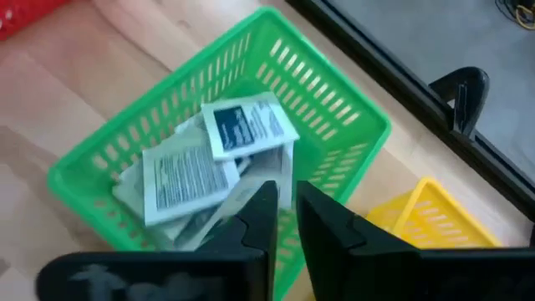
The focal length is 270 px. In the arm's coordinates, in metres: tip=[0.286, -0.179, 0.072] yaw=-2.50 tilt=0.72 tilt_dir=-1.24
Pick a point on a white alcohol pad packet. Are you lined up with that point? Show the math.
White alcohol pad packet: pixel (249, 126)
Where the gripper would land, going straight down: (249, 214)
Offset right in the picture ≈ -0.008 m
Offset up in the picture ≈ 0.049 m
Picture right, in the arm's axes = (cos(yaw), sin(yaw)) = (cos(-2.50), sin(-2.50)) = (-0.801, -0.598)
Picture up, in the arm's axes = (-sin(yaw), cos(yaw)) = (0.598, -0.801)
Move = offset right × picture right + offset up × picture up = -0.008 × (-0.801, -0.598) + 0.049 × (0.598, -0.801) = (0.036, -0.034) m
Target = tip + move = (0.286, -0.179) + (0.036, -0.034) = (0.322, -0.213) m
Length of the move = √(0.036² + (-0.034)²) = 0.050 m
Lined up (within 0.02 m)? 0.050 ≥ 0.02, so no
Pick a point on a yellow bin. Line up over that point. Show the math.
Yellow bin: pixel (422, 216)
Where the gripper would land, going straight down: (249, 214)
Offset right in the picture ≈ 0.117 m
Offset up in the picture ≈ -0.002 m
Picture right, in the arm's axes = (cos(yaw), sin(yaw)) = (cos(-2.50), sin(-2.50)) = (-0.801, -0.598)
Picture up, in the arm's axes = (-sin(yaw), cos(yaw)) = (0.598, -0.801)
Move = offset right × picture right + offset up × picture up = 0.117 × (-0.801, -0.598) + (-0.002) × (0.598, -0.801) = (-0.095, -0.068) m
Target = tip + move = (0.286, -0.179) + (-0.095, -0.068) = (0.191, -0.247) m
Length of the move = √((-0.095)² + (-0.068)²) = 0.117 m
Lined up before the move (within 0.02 m)? 0.117 ≥ 0.02, so no
